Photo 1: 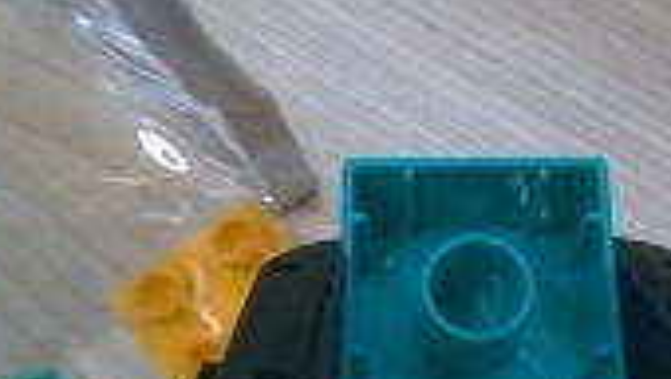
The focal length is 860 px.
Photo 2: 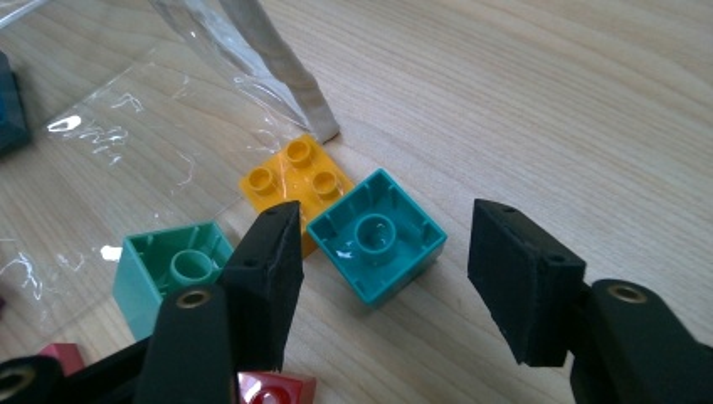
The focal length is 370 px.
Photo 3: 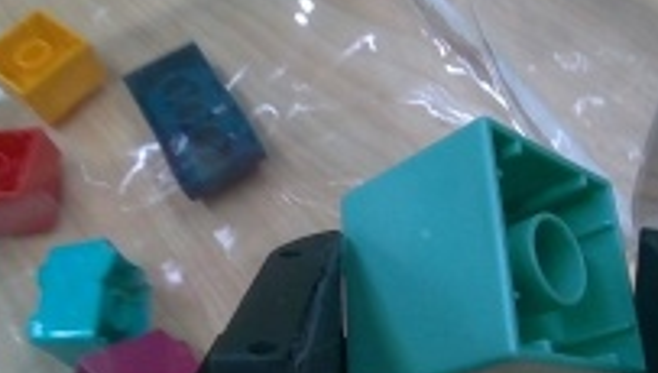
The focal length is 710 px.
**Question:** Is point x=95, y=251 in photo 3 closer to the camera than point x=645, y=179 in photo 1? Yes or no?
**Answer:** no

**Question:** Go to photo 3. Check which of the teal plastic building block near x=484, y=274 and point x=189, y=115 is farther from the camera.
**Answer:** point x=189, y=115

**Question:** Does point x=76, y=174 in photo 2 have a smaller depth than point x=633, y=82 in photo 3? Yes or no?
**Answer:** yes

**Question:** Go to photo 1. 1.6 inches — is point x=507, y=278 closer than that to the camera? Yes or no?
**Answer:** no

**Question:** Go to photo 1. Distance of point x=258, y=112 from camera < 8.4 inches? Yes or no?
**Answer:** yes

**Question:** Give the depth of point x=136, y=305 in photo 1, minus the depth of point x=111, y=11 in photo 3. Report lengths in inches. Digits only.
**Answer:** -7.2

